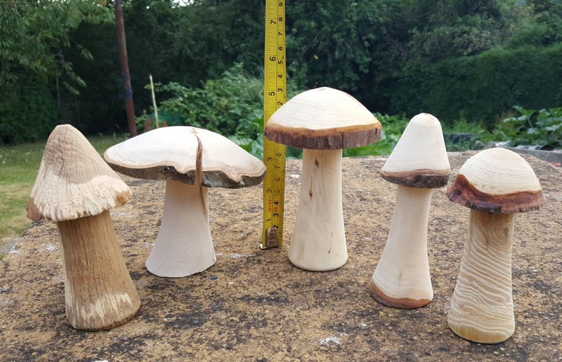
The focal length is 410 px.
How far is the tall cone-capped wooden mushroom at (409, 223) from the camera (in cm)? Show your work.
Endpoints: (424, 112), (395, 307)
True span ≈ 12.6 cm
Apparent span = √((424 - 395)² + (307 - 112)²) = 197 px
Depth = focal length × true span / apparent span = 410 × 12.6 / 197 = 26.2 cm
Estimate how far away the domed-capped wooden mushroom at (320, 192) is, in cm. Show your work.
Endpoints: (339, 90), (291, 264)
True span ≈ 13.2 cm
Apparent span = √((339 - 291)² + (264 - 90)²) = 180 px
Depth = focal length × true span / apparent span = 410 × 13.2 / 180 = 30.1 cm
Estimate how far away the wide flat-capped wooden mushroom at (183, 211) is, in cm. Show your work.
Endpoints: (157, 128), (211, 267)
True span ≈ 10.2 cm
Apparent span = √((211 - 157)² + (267 - 128)²) = 149 px
Depth = focal length × true span / apparent span = 410 × 10.2 / 149 = 28.1 cm
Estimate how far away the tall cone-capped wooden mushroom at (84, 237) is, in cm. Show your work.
Endpoints: (74, 126), (89, 331)
True span ≈ 12.0 cm
Apparent span = √((89 - 74)² + (331 - 126)²) = 206 px
Depth = focal length × true span / apparent span = 410 × 12.0 / 206 = 23.9 cm
